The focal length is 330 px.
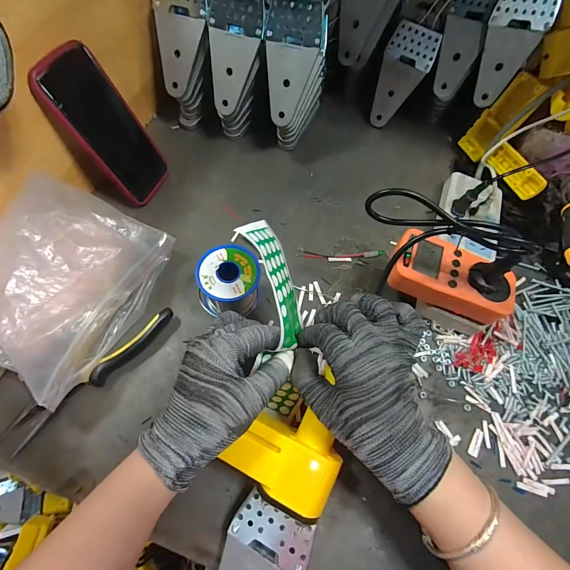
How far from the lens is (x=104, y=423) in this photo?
32.8 cm

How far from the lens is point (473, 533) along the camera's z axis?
224 millimetres

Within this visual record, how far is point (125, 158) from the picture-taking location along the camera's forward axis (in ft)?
1.344

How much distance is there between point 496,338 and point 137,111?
0.571 meters

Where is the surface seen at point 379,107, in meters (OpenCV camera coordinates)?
(0.153, -0.287, 0.529)

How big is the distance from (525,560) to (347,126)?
0.544 meters

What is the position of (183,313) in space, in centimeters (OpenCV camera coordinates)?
(-11.9, 3.4, 38.5)

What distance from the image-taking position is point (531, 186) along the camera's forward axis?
1.455 ft

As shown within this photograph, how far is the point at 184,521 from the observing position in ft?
0.970

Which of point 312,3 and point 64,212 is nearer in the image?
point 64,212

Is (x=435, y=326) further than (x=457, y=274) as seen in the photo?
Yes

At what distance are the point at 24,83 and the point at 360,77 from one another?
0.459m

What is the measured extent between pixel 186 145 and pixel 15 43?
0.222 metres

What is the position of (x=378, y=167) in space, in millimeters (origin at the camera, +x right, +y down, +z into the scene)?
(143, -180, 502)

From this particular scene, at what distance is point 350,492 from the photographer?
0.312 meters

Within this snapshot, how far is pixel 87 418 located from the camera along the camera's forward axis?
328mm

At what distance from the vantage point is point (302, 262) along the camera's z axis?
424 mm

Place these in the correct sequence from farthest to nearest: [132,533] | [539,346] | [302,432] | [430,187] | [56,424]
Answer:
1. [430,187]
2. [539,346]
3. [56,424]
4. [302,432]
5. [132,533]

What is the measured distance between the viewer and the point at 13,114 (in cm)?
31.9

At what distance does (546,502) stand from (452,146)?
48.8 centimetres

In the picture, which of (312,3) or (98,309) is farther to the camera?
(312,3)

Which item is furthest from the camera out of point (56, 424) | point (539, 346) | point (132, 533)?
point (539, 346)

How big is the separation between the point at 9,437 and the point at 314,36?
0.542 metres
